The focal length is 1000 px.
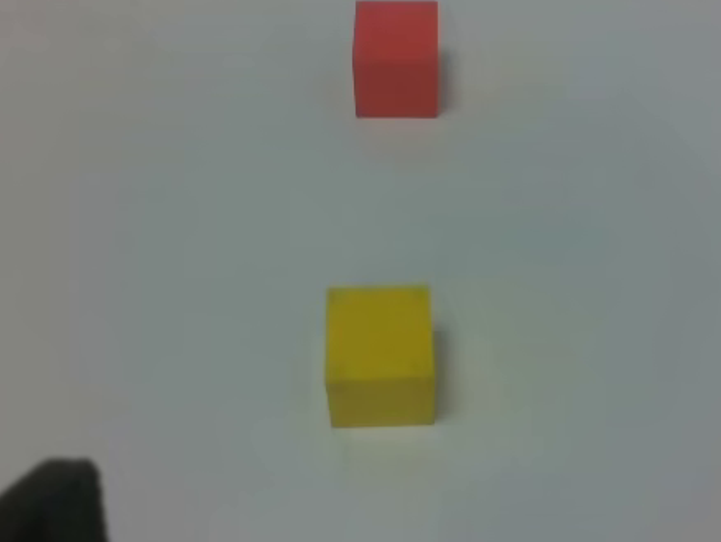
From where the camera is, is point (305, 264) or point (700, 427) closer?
point (700, 427)

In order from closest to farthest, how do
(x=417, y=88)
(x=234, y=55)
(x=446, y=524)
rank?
(x=446, y=524) → (x=417, y=88) → (x=234, y=55)

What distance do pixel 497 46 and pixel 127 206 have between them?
210 mm

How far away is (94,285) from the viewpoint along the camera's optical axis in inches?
17.43

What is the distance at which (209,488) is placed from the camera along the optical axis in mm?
384

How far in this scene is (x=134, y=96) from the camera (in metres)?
0.51

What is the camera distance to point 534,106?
0.50 meters

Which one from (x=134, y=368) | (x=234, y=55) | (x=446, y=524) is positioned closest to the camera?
(x=446, y=524)

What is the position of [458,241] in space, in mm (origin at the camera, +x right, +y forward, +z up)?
(44, 450, 13)

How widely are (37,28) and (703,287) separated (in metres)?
0.37

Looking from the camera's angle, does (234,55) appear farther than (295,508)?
Yes

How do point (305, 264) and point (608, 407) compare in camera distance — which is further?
point (305, 264)

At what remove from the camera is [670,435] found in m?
0.39

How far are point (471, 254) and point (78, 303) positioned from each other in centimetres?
17.2

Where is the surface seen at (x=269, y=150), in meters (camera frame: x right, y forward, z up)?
(-0.044, 0.488, 0.058)

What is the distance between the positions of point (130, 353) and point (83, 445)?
4.3 cm

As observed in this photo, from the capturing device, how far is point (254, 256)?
45.0 cm

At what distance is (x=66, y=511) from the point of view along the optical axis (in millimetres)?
98

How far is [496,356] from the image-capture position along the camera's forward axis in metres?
0.41

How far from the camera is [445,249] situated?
1.470 feet

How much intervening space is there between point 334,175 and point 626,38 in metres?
0.18

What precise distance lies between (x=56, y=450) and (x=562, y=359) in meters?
0.20

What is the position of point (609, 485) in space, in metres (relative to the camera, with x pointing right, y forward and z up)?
(0.094, 0.376, -0.080)
